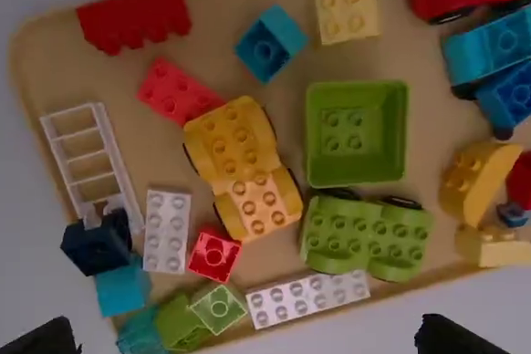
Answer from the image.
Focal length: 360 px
The Euclidean distance from the gripper fingertips to the small green block near x=219, y=306 is one hundred eighty millimetres.
The curved yellow block near x=477, y=173 lies ahead of the gripper tips, along the gripper axis, by one hundred sixty-four millimetres.
To aim the arm at the wooden tray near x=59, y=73, jog it one hundred thirty millimetres left and forty-eight millimetres up.
Aligning the claw with the green box near x=355, y=119 in the gripper frame takes seventy-four millimetres right and nineteen millimetres up.
